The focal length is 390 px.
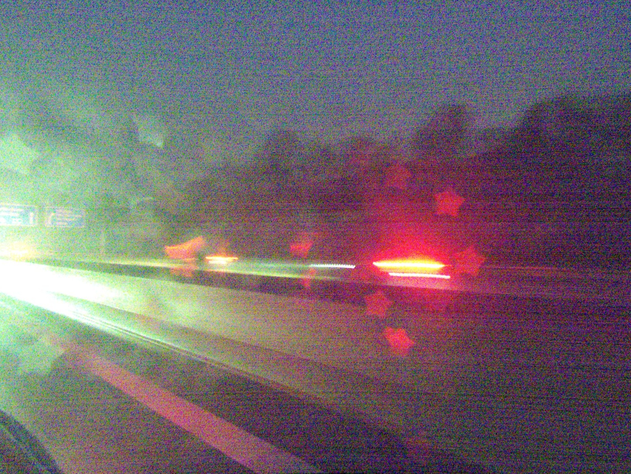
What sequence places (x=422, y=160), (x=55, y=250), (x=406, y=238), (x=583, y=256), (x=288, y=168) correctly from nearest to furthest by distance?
(x=583, y=256) < (x=406, y=238) < (x=422, y=160) < (x=288, y=168) < (x=55, y=250)

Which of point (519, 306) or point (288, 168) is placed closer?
point (519, 306)

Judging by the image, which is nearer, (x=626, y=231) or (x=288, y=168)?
(x=626, y=231)

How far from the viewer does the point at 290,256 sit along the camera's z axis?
3996cm

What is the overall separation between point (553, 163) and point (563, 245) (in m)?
15.7

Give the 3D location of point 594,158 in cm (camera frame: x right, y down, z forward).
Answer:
(2296, -630, 3153)

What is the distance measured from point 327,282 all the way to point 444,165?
39963 mm

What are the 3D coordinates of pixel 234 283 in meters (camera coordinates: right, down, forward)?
(-1.73, 0.97, 8.49)

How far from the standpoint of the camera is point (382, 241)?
107 feet

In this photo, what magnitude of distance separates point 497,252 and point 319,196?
1130 inches

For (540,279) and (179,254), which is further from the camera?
(179,254)

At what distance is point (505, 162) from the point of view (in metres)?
38.5

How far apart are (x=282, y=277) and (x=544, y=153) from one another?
37.0 metres

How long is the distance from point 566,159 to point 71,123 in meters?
41.7

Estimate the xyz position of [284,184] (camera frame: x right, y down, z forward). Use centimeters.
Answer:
(-515, -840, 6529)

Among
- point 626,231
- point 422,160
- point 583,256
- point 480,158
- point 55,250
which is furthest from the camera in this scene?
point 55,250

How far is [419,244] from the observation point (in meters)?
30.1

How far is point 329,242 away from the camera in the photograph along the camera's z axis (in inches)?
1436

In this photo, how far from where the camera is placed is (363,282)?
241 inches

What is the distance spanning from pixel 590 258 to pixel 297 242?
24652mm

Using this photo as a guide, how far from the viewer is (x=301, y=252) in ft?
128

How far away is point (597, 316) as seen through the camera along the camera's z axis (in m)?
3.98

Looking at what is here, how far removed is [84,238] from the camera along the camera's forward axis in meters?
73.6
